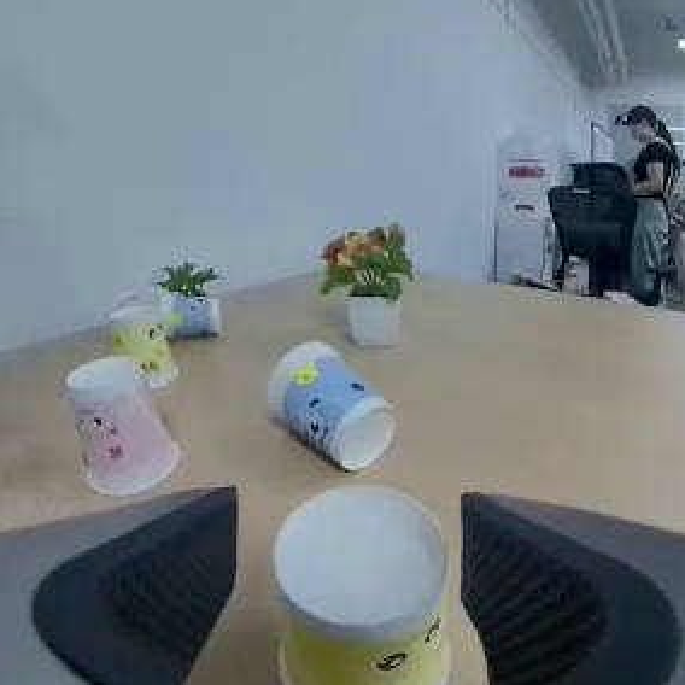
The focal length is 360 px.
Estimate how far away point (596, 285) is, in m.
1.656
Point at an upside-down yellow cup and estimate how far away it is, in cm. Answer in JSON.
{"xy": [360, 611], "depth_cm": 7.2}
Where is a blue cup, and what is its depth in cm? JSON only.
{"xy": [329, 404], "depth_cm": 24.5}
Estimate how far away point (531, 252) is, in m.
1.963
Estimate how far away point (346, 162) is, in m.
1.070
